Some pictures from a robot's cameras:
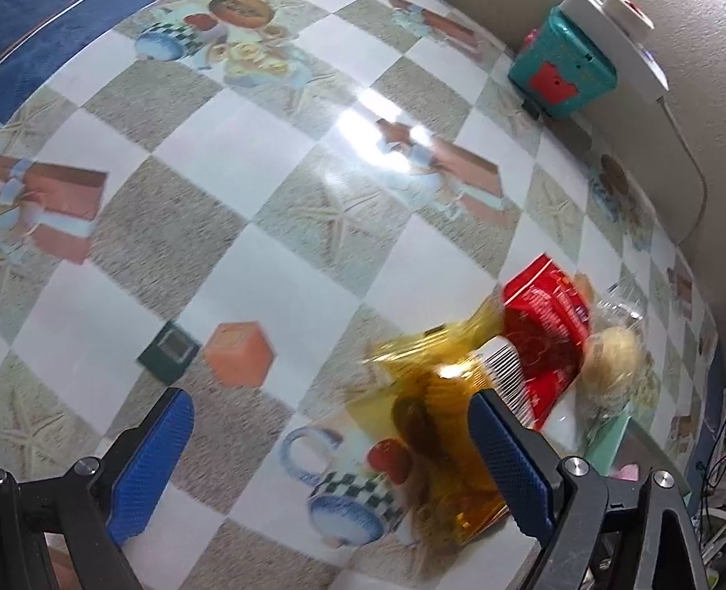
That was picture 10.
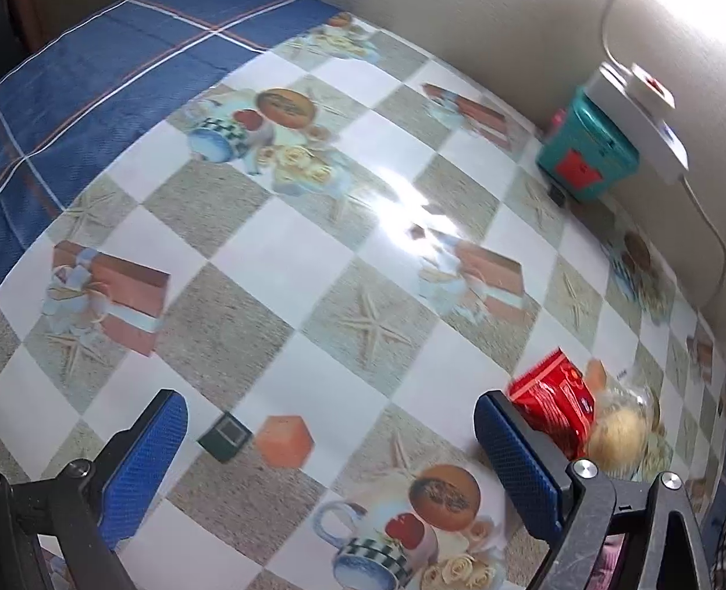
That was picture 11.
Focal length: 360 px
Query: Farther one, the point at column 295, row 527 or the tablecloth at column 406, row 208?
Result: tablecloth at column 406, row 208
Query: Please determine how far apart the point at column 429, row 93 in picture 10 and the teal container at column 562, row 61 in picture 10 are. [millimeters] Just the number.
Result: 137
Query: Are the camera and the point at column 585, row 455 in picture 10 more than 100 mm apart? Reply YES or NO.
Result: YES
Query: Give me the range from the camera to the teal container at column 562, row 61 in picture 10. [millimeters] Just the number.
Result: 223
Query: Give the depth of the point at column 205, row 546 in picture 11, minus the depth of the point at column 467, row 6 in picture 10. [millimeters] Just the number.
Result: -129
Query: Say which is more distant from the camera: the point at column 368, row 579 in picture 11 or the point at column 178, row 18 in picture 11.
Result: point at column 178, row 18 in picture 11
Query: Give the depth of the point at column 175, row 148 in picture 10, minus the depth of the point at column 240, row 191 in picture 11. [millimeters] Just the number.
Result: -62
